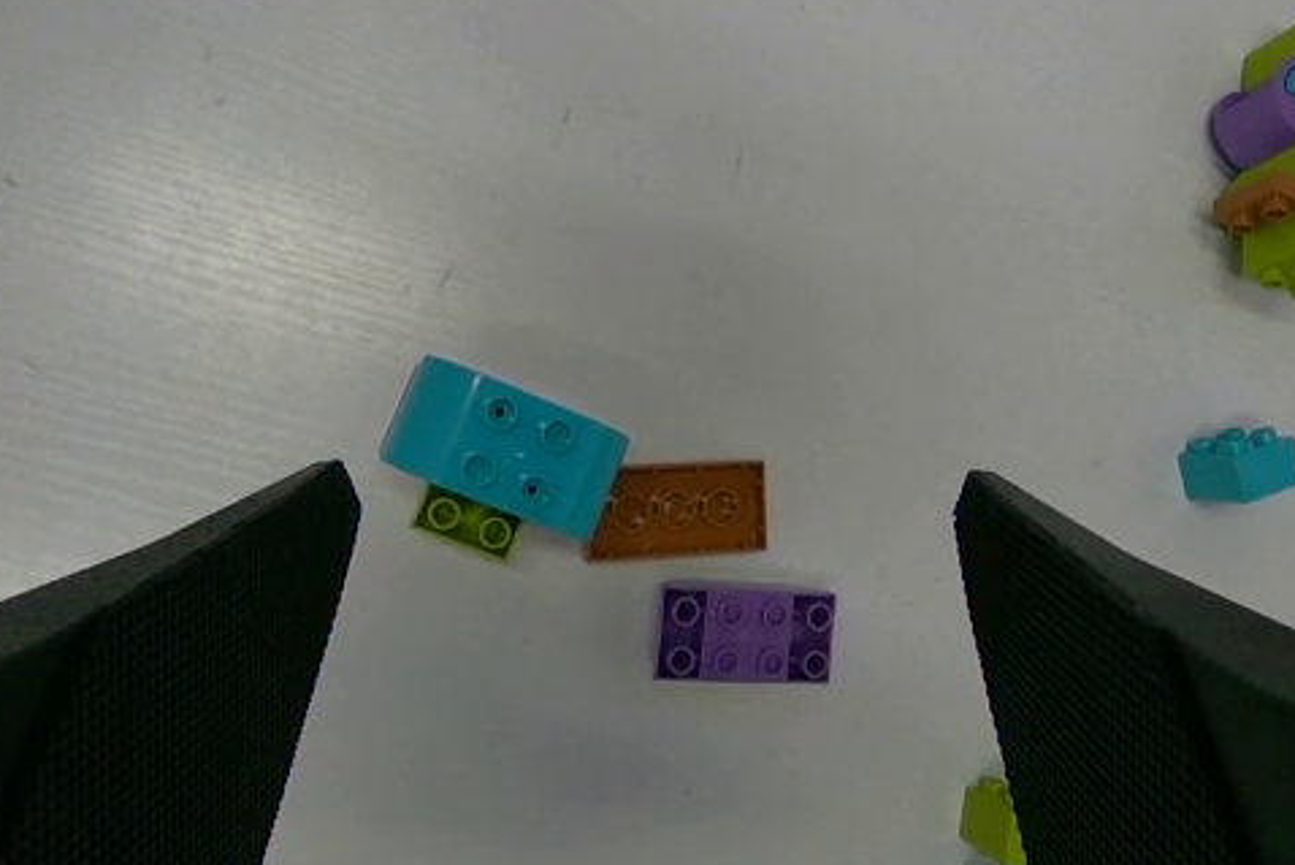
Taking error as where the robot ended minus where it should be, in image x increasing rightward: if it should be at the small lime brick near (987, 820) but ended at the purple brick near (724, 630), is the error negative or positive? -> negative
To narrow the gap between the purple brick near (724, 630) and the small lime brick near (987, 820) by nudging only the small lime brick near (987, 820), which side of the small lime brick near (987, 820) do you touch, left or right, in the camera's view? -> right
